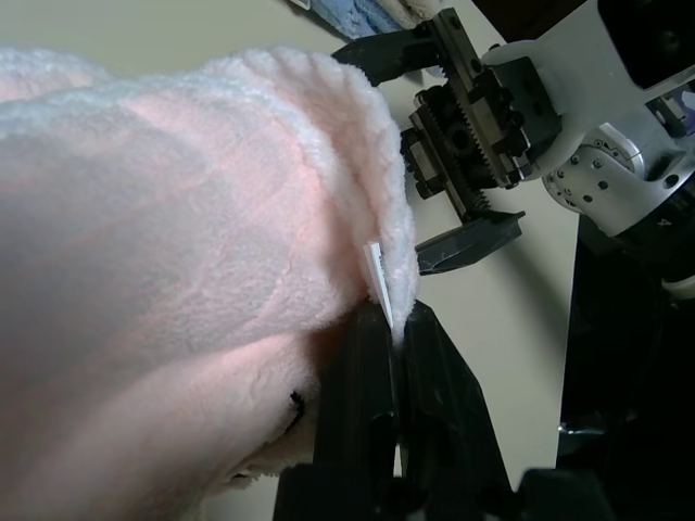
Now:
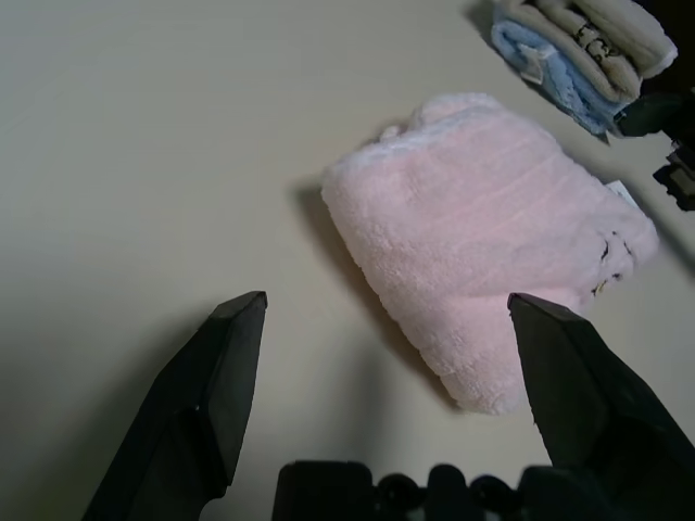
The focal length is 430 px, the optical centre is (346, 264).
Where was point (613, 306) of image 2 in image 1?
hidden
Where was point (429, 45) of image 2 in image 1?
out of view
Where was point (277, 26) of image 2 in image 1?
out of view
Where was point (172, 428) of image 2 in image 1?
on the gripper
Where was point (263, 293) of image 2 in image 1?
out of view
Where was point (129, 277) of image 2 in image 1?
out of view
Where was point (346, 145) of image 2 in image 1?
out of view
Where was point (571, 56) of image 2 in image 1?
out of view
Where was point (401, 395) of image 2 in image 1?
out of view
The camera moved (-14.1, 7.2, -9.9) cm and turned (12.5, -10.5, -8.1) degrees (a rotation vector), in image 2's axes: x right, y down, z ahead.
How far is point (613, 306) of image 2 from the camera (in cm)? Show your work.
Match in image 1: hidden, so can't triangulate
Depth ≈ 28.5 cm
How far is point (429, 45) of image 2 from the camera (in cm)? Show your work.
Match in image 1: out of view, so can't triangulate
Depth ≈ 34.0 cm
